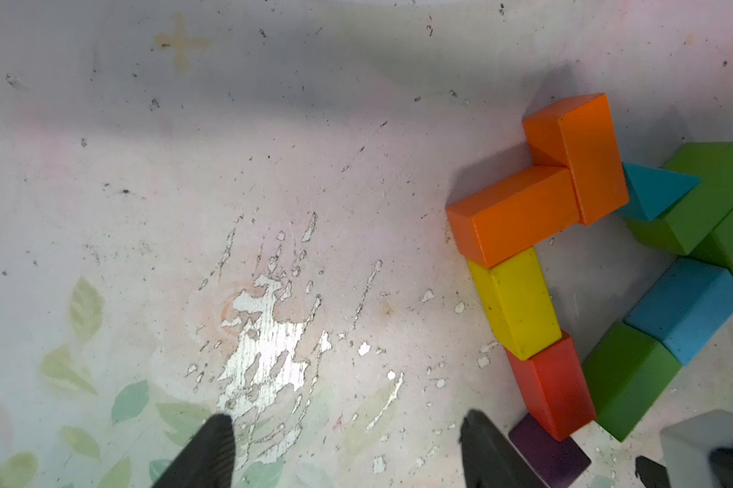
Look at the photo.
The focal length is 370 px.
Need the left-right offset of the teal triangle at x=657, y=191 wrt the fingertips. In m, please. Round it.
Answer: Close to 0.17 m right.
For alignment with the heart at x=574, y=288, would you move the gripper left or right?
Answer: From what I can see, right.
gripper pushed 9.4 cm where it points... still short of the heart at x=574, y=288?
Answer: yes
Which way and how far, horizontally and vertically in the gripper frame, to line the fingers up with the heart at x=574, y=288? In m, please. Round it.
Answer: Shift 0.15 m right and 0.07 m down.
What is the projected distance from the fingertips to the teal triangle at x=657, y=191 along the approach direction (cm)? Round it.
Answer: Roughly 13 cm ahead of the tips.
